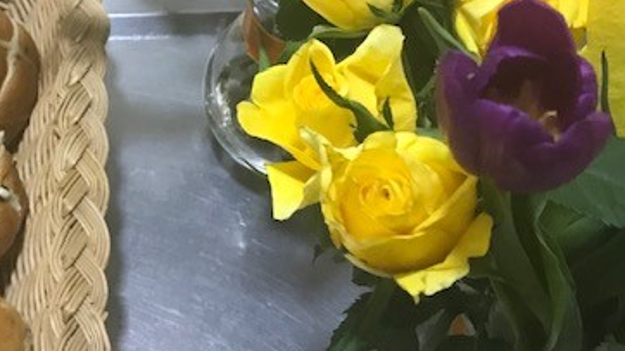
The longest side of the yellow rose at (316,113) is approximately 6 centimetres.
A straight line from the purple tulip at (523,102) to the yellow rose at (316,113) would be 8 centimetres long.
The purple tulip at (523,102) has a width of 5 centimetres.
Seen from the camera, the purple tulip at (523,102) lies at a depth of 47 centimetres.
